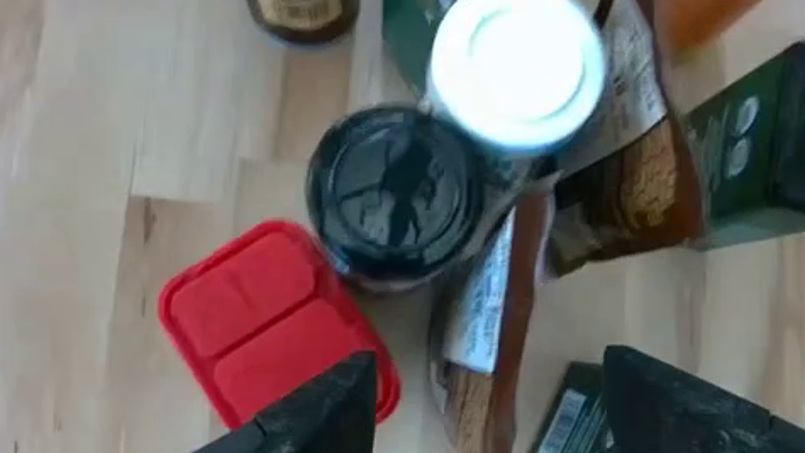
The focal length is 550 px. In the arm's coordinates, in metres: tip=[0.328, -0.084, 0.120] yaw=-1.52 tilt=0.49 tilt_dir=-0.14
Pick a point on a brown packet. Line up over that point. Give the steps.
Brown packet: pixel (494, 333)
Spot straight below the gripper: (448, 365)
Offset right in the image ≈ 0.007 m
Offset up in the image ≈ 0.009 m
Image right, in the arm's axes = (cos(yaw), sin(yaw)) = (cos(-1.52), sin(-1.52)) = (0.051, -0.999)
Image up, in the arm's axes = (-sin(yaw), cos(yaw)) = (0.999, 0.051)
Move = offset right × image right + offset up × image up = 0.007 × (0.051, -0.999) + 0.009 × (0.999, 0.051) = (0.009, -0.007) m
New position = tip + move = (0.328, -0.084) + (0.009, -0.007) = (0.337, -0.091) m
Length of the move = √(0.009² + (-0.007)²) = 0.011 m
Lined up before the move (within 0.02 m)? 0.011 < 0.02, so yes
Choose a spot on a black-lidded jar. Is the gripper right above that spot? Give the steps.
Black-lidded jar: pixel (394, 195)
Spot straight below the gripper: (448, 365)
Offset right in the image ≈ -0.018 m
Offset up in the image ≈ 0.044 m
Image right, in the arm's axes = (cos(yaw), sin(yaw)) = (cos(-1.52), sin(-1.52)) = (0.051, -0.999)
Image up, in the arm's axes = (-sin(yaw), cos(yaw)) = (0.999, 0.051)
Move = offset right × image right + offset up × image up = -0.018 × (0.051, -0.999) + 0.044 × (0.999, 0.051) = (0.043, 0.020) m
New position = tip + move = (0.328, -0.084) + (0.043, 0.020) = (0.371, -0.064) m
Length of the move = √(0.043² + 0.020²) = 0.047 m
Lined up (within 0.02 m)? 0.047 ≥ 0.02, so no
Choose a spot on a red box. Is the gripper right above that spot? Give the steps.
Red box: pixel (265, 319)
Spot straight below the gripper: (448, 365)
Offset right in the image ≈ -0.053 m
Offset up in the image ≈ 0.013 m
Image right, in the arm's axes = (cos(yaw), sin(yaw)) = (cos(-1.52), sin(-1.52)) = (0.051, -0.999)
Image up, in the arm's axes = (-sin(yaw), cos(yaw)) = (0.999, 0.051)
Move = offset right × image right + offset up × image up = -0.053 × (0.051, -0.999) + 0.013 × (0.999, 0.051) = (0.010, 0.054) m
New position = tip + move = (0.328, -0.084) + (0.010, 0.054) = (0.338, -0.030) m
Length of the move = √(0.010² + 0.054²) = 0.055 m
Lined up (within 0.02 m)? 0.055 ≥ 0.02, so no
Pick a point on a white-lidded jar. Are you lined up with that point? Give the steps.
White-lidded jar: pixel (516, 60)
Spot straight below the gripper: (448, 365)
Offset right in the image ≈ 0.012 m
Offset up in the image ≈ 0.077 m
Image right, in the arm's axes = (cos(yaw), sin(yaw)) = (cos(-1.52), sin(-1.52)) = (0.051, -0.999)
Image up, in the arm's axes = (-sin(yaw), cos(yaw)) = (0.999, 0.051)
Move = offset right × image right + offset up × image up = 0.012 × (0.051, -0.999) + 0.077 × (0.999, 0.051) = (0.078, -0.008) m
New position = tip + move = (0.328, -0.084) + (0.078, -0.008) = (0.406, -0.092) m
Length of the move = √(0.078² + (-0.008)²) = 0.078 m
Lined up (within 0.02 m)? 0.078 ≥ 0.02, so no
